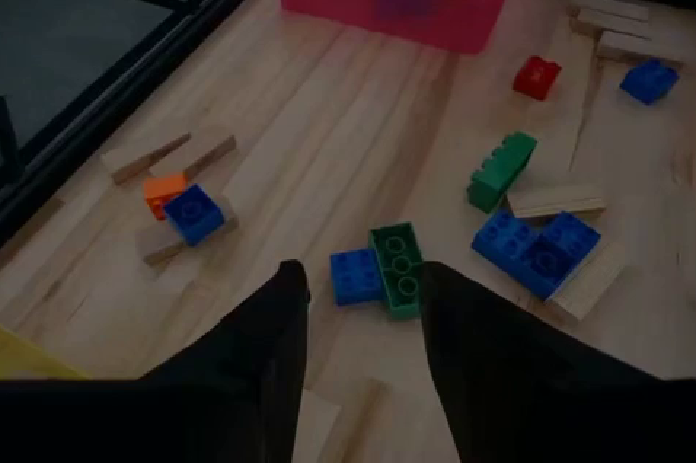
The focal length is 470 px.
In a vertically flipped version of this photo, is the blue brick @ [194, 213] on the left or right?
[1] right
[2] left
2
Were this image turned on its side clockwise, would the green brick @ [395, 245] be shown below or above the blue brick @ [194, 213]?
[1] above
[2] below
2
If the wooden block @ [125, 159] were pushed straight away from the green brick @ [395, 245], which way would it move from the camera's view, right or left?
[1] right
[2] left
2
